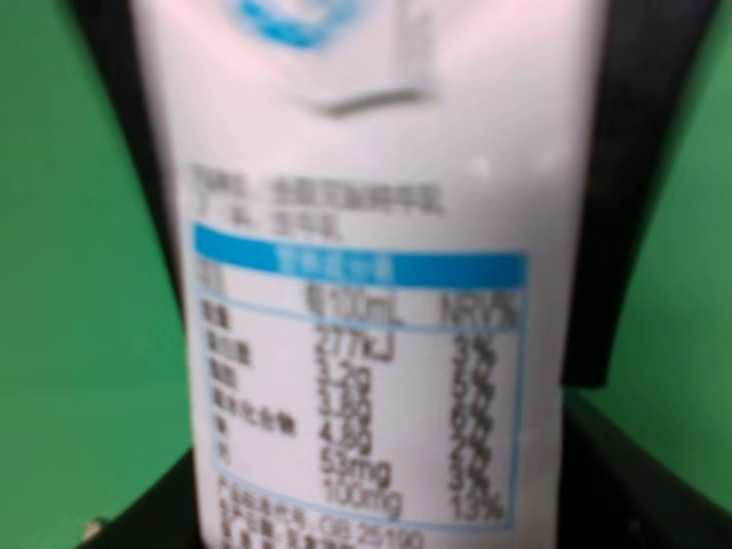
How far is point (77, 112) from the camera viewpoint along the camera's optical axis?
1.172 feet

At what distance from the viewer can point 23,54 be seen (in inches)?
13.70

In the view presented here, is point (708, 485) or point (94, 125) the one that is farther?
point (94, 125)

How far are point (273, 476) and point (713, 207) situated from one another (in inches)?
10.95

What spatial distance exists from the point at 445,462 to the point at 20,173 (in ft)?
1.185

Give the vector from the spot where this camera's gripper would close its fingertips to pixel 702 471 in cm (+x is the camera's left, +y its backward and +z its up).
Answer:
(-13.4, -16.7, -5.0)

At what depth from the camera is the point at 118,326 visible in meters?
0.353

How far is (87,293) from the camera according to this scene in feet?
1.179

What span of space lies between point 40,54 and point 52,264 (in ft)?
0.348

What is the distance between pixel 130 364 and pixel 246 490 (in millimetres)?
292

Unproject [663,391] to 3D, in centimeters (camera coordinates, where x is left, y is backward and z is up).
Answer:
(-12.3, -29.4, -4.8)

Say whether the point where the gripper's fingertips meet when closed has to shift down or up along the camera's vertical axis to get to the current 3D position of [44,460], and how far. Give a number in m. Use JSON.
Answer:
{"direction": "down", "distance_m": 0.055}

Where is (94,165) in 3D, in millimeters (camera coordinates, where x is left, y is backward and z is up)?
(145, -365, 59)

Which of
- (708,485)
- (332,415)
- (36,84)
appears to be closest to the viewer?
(332,415)

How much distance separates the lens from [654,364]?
0.296 meters

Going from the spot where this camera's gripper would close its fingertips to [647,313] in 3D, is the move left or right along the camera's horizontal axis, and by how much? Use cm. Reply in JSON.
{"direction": "right", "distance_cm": 11.4}

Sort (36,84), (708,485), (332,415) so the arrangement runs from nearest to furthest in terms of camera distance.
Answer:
(332,415), (708,485), (36,84)

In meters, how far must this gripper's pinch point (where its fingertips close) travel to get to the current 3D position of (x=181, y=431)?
0.233

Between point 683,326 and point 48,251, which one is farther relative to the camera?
point 48,251

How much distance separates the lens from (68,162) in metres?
0.365

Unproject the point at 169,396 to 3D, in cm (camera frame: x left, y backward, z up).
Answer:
(9.9, -33.9, -5.7)

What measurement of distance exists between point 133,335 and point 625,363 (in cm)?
23.4

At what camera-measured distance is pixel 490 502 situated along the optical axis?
74mm

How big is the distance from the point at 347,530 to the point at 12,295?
0.344m

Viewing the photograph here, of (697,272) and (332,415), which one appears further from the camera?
(697,272)

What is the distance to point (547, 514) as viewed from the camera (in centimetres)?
8.2

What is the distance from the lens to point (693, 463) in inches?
11.45
